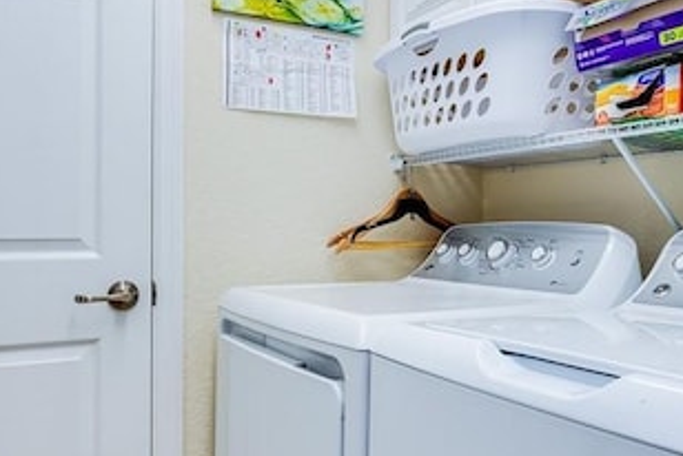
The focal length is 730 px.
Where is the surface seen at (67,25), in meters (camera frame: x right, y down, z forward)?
(-0.62, -0.46, 1.71)

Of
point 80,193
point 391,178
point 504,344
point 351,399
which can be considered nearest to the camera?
point 504,344

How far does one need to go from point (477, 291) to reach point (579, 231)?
10.3 inches

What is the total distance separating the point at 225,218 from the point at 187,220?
0.31ft

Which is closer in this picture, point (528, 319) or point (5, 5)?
point (528, 319)

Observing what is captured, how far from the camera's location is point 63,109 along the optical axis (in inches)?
66.8

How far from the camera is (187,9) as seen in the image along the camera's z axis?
1819 mm

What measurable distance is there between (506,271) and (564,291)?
0.71ft

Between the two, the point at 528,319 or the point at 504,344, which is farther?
the point at 528,319

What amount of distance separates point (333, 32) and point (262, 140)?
0.36 metres

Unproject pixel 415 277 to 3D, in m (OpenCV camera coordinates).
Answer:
(0.20, 0.13, 1.91)

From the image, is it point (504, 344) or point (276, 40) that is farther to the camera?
point (276, 40)

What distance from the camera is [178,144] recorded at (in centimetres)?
180

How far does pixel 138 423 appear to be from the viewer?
1.76 metres

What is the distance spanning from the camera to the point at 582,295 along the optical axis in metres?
1.38

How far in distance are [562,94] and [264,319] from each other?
77 cm

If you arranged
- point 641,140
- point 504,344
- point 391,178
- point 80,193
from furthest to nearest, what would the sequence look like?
point 391,178 → point 80,193 → point 641,140 → point 504,344

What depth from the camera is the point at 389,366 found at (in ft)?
3.44

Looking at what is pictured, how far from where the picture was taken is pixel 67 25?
171 cm

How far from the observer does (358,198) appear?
2.02 metres

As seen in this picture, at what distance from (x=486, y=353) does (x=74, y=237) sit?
45.2 inches

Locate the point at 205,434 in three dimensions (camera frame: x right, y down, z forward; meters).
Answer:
(-0.34, 0.52, 1.83)

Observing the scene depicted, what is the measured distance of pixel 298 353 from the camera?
1344 millimetres
